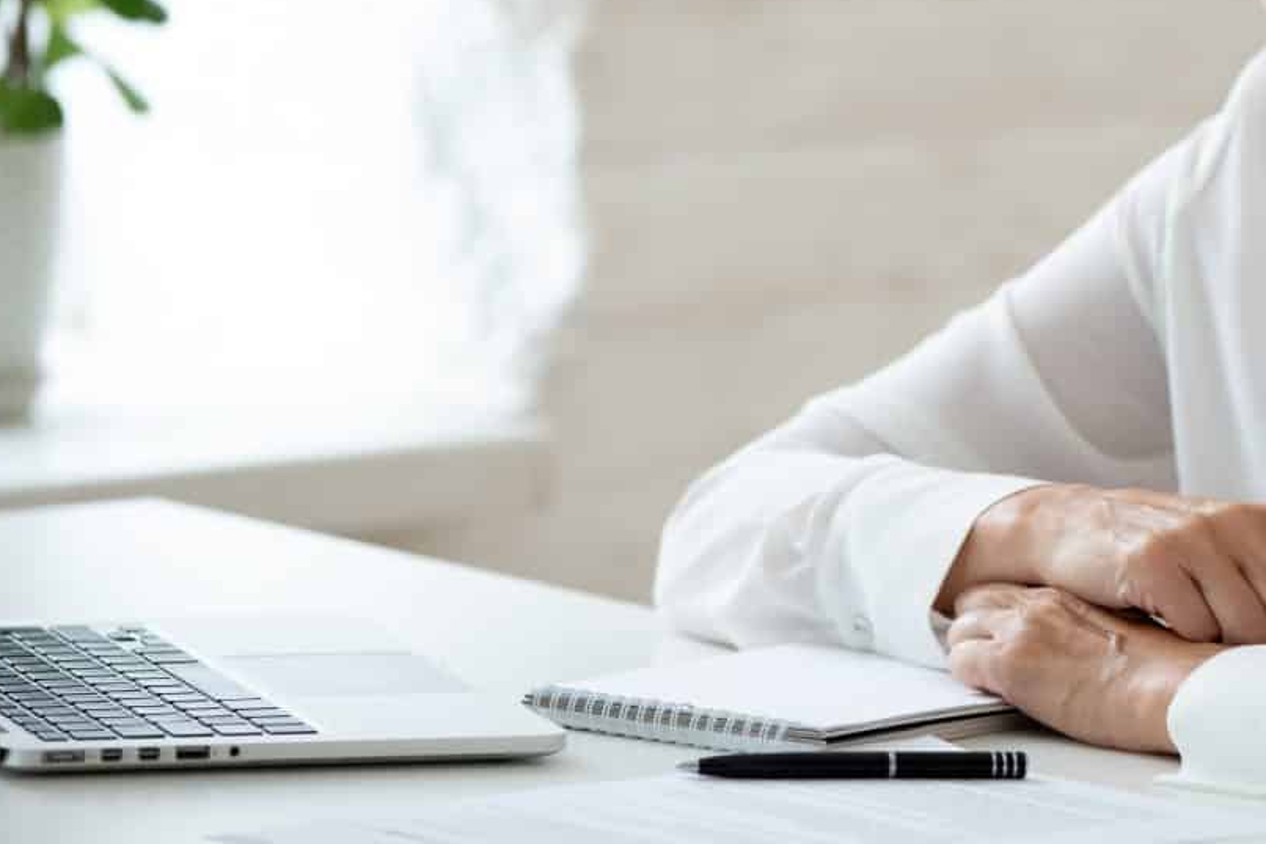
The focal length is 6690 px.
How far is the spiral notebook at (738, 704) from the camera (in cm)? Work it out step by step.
Opposite edges: (533, 711), (974, 689)
Physical span across the line of sight: about 19.0 cm
Span in pixels = sqrt((974 - 533)^2 + (711 - 689)^2) = 442 px
Distance = focal length * physical span / span in pixels = 6690 * 19.0 / 442 = 287.6 cm
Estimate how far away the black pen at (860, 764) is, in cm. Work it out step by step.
Opposite edges: (691, 766), (1026, 764)
Physical span across the line of sight: about 13.8 cm
Span in pixels = sqrt((1026 - 691)^2 + (766 - 764)^2) = 335 px
Distance = focal length * physical span / span in pixels = 6690 * 13.8 / 335 = 275.6 cm
